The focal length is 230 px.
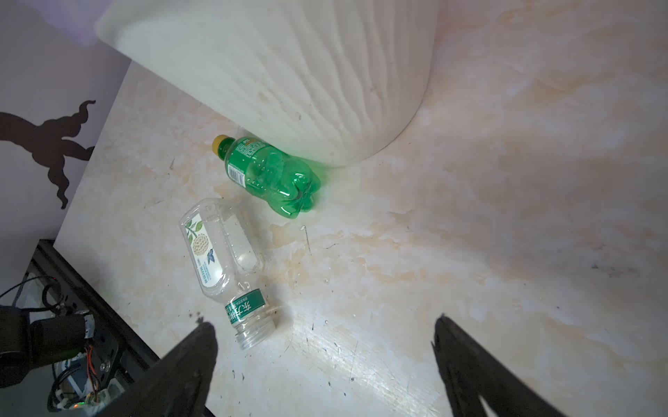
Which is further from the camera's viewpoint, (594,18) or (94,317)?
(94,317)

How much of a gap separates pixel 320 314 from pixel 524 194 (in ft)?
0.740

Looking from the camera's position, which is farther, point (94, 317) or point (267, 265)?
point (94, 317)

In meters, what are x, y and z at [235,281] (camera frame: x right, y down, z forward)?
(-0.095, 0.084, 0.251)

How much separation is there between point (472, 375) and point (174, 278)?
396 millimetres

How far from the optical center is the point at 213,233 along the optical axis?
0.855 ft

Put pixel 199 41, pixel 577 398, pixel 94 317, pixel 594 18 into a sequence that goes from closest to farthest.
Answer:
pixel 199 41 → pixel 577 398 → pixel 594 18 → pixel 94 317

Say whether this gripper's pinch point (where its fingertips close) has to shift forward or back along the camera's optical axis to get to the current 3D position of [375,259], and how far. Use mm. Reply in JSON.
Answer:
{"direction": "forward", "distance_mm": 152}

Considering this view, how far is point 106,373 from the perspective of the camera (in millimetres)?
349

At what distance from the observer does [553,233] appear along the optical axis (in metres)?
0.195

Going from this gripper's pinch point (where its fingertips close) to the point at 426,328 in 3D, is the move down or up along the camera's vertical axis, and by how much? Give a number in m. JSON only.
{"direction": "down", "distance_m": 0.063}

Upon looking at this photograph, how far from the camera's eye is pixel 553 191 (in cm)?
20.1

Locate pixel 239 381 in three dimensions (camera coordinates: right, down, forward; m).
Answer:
(-0.101, 0.205, 0.278)

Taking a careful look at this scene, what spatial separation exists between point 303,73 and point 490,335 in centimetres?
24.1

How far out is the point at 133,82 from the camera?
524 millimetres

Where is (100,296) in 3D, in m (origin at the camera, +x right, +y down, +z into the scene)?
(-0.403, 0.168, 0.421)

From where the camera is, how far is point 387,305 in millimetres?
233

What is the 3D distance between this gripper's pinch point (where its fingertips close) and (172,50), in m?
0.136

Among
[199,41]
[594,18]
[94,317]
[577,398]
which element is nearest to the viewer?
[199,41]

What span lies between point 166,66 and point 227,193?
0.236 metres

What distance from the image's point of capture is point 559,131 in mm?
208

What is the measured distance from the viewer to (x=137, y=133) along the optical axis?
18.69 inches

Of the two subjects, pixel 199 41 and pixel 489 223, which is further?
pixel 489 223

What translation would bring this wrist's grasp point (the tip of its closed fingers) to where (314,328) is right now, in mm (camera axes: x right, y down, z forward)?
(-10, 84, 162)

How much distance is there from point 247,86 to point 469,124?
0.714 ft

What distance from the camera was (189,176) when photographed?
388mm

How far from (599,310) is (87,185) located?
0.804m
